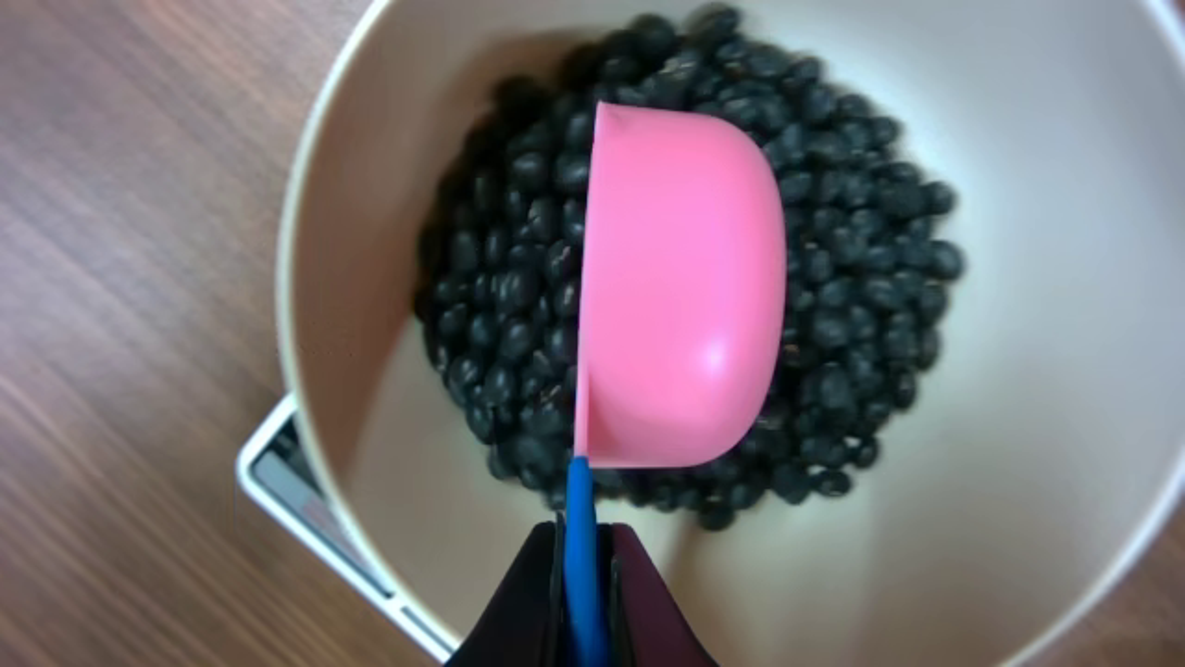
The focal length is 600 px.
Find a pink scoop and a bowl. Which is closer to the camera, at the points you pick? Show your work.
Pink scoop: pixel (686, 232), depth ~ 10.6 cm
Bowl: pixel (939, 571), depth ~ 13.4 cm
Comparison: 10.6 < 13.4
Closer to the camera: pink scoop
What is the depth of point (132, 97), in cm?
20.8
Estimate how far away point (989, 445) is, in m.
0.143
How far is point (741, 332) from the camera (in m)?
0.107
